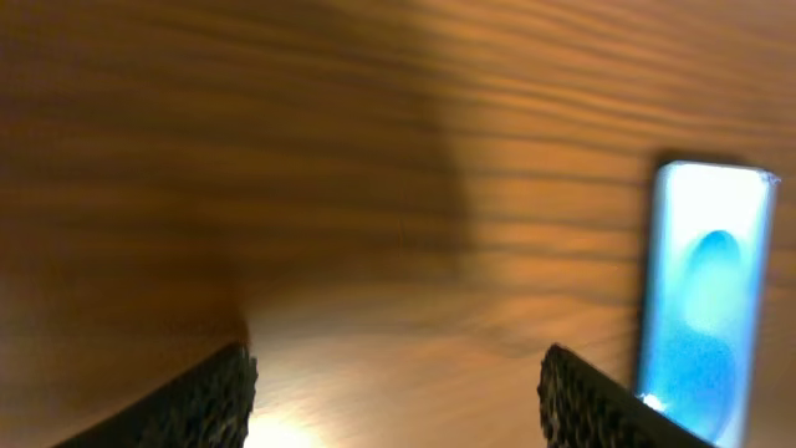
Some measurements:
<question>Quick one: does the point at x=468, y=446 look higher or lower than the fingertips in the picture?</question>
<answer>lower</answer>
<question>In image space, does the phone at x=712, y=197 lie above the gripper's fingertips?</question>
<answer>yes</answer>
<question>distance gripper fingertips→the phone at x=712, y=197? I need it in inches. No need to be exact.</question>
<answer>6 inches</answer>
